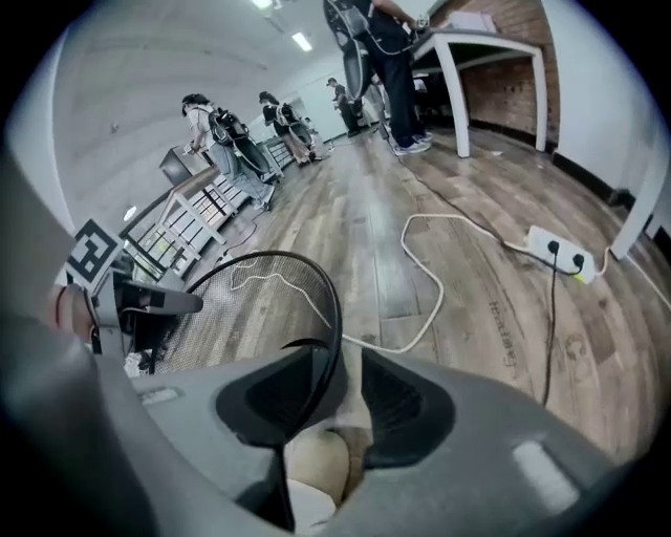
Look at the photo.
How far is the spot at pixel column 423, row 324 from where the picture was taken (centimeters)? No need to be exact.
About 31 centimeters

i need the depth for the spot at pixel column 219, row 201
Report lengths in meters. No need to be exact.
About 2.35 meters

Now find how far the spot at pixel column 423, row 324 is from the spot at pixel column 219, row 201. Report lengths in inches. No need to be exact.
About 132 inches

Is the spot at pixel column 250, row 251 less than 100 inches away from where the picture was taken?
Yes

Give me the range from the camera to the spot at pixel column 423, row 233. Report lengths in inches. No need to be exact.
About 18 inches

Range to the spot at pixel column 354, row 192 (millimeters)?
About 887 millimeters

